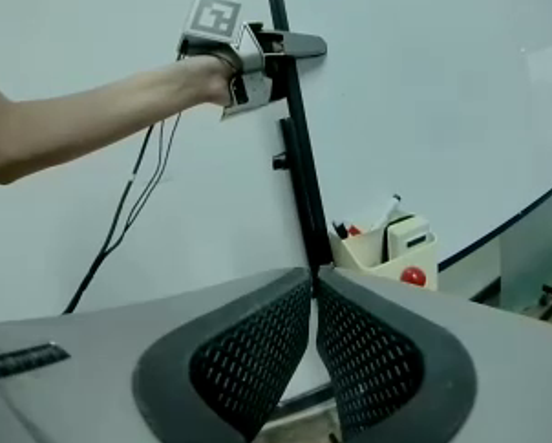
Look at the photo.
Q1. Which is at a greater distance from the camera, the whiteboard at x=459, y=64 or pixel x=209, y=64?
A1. I think the whiteboard at x=459, y=64.

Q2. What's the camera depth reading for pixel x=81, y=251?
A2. 34.1 in, roughly.

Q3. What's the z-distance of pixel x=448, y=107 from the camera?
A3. Around 15.5 in.

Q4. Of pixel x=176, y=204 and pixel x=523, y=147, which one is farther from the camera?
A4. It's pixel x=176, y=204.

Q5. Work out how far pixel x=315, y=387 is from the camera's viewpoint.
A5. It's 40.0 in away.

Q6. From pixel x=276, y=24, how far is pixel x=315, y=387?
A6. Roughly 44.6 in.

